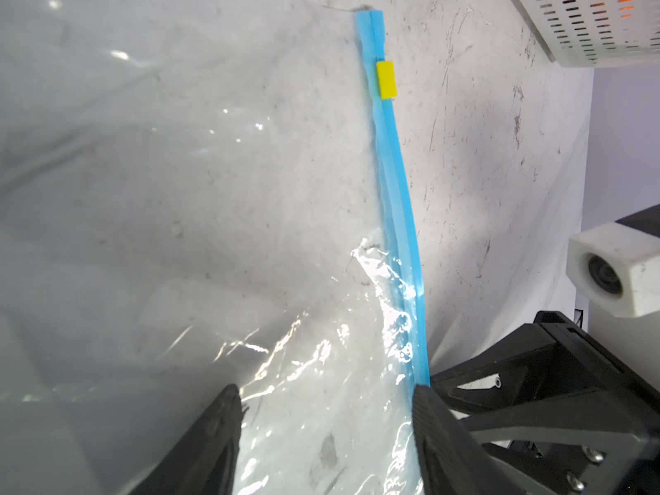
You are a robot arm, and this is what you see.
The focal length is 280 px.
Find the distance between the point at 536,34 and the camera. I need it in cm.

25.3 cm

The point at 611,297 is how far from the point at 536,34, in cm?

24.8 cm

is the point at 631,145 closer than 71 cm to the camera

yes

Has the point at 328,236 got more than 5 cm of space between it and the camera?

yes

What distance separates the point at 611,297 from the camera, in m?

0.129 m

